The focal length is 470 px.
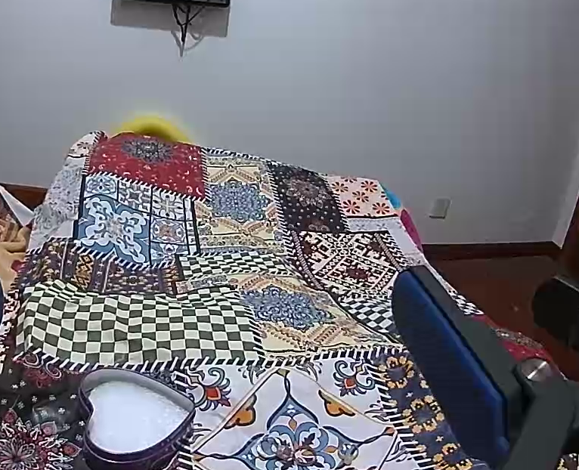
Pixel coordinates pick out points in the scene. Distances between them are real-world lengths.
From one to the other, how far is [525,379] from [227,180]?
910 millimetres

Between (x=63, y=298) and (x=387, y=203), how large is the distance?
0.755 m

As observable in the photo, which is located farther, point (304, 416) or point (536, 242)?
point (536, 242)

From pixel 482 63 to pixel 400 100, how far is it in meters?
0.429

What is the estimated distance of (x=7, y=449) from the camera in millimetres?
293

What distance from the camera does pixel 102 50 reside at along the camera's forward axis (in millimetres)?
1436

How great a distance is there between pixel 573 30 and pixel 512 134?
62.7 cm

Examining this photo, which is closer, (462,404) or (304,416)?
(462,404)

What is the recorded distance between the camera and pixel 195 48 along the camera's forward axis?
1.509m

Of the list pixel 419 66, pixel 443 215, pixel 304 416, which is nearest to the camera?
pixel 304 416

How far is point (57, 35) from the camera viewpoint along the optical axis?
1.370 meters

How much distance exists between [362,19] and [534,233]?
59.02 inches

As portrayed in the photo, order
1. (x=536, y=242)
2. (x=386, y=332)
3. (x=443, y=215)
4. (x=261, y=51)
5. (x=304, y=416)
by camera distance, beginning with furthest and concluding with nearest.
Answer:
(x=536, y=242) → (x=443, y=215) → (x=261, y=51) → (x=386, y=332) → (x=304, y=416)

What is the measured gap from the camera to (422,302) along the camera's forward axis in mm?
110

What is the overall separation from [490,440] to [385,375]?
423 millimetres

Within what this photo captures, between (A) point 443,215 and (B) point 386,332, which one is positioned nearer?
(B) point 386,332

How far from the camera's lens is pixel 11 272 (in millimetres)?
631

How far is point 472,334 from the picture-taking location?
9.4 centimetres

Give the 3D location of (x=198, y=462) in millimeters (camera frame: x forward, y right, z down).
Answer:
(356, -66, 196)

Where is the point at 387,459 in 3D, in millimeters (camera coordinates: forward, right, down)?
(387, 97, 208)

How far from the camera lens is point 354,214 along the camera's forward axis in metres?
0.992

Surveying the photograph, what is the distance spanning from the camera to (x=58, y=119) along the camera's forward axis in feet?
4.961

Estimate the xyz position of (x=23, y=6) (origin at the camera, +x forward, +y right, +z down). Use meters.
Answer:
(1.289, -0.926, -0.785)
